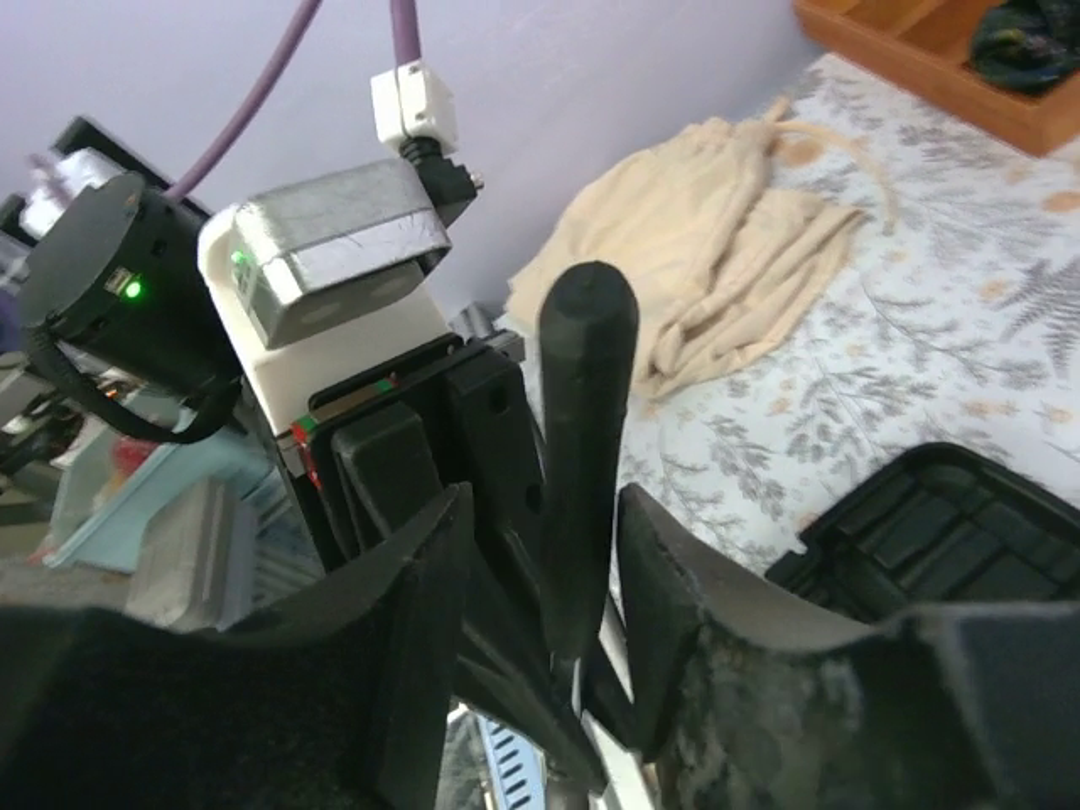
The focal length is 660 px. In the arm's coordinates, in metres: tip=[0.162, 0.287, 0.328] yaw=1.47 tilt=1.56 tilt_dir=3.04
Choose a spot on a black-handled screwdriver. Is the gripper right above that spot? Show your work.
Black-handled screwdriver: pixel (586, 336)
Going straight down, the gripper lands at: (883, 757)
Offset right in the picture ~ 0.039 m (as if seen from straight overhead; perspective puts the point's pixel left of the landing spot)
Offset up in the picture ~ -0.010 m (as if seen from straight overhead; perspective puts the point's pixel above the landing spot)
Picture right, in the arm's axes = (cos(yaw), sin(yaw)) = (cos(1.47), sin(1.47)) = (0.101, 0.995)
Picture up, in the arm's axes = (-sin(yaw), cos(yaw)) = (-0.995, 0.101)
Move = offset right * picture right + offset up * picture up = 0.039 * (0.101, 0.995) + (-0.010) * (-0.995, 0.101) = (0.014, 0.038) m
Goal = tip + move = (0.162, 0.287) + (0.014, 0.038) = (0.176, 0.325) m
Length of the move = sqrt(0.014**2 + 0.038**2) = 0.040 m
Lined up (within 0.02 m)? 0.040 >= 0.02, so no
